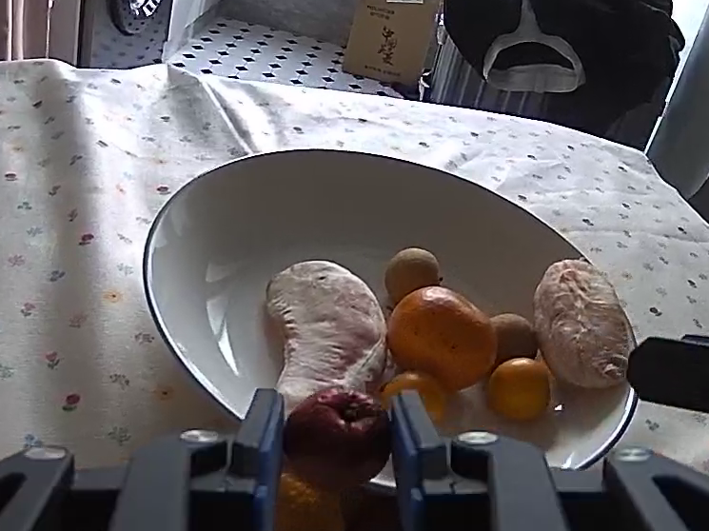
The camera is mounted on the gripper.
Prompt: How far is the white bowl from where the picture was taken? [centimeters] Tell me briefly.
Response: Its depth is about 32.1 centimetres.

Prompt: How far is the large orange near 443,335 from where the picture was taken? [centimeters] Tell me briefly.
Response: Its depth is about 26.5 centimetres.

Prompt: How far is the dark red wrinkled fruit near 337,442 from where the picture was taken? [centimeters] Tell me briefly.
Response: Its depth is about 13.6 centimetres.

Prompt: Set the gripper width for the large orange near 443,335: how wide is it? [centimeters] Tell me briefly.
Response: Close to 4.4 centimetres.

